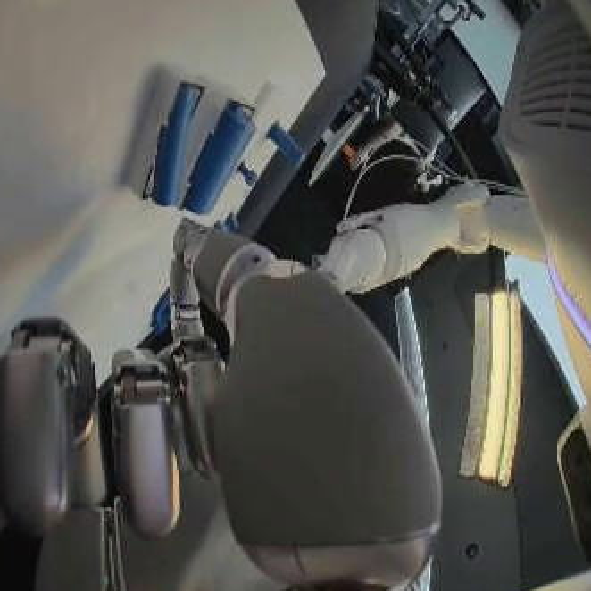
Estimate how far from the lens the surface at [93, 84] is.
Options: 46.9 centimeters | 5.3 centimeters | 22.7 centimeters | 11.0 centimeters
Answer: 5.3 centimeters
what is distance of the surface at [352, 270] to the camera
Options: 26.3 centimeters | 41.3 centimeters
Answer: 41.3 centimeters
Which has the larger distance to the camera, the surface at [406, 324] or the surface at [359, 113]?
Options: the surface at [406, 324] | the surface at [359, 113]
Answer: the surface at [406, 324]
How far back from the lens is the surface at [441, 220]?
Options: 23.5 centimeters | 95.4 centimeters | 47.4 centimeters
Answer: 47.4 centimeters
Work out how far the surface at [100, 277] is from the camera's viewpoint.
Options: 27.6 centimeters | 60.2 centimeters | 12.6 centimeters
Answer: 12.6 centimeters
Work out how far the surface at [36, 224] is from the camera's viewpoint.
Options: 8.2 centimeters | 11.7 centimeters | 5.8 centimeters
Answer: 5.8 centimeters
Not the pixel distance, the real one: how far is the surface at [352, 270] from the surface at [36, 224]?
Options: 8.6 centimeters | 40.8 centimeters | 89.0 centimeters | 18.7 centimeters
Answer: 40.8 centimeters
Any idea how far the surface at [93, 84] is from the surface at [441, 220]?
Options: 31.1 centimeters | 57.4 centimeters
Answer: 57.4 centimeters
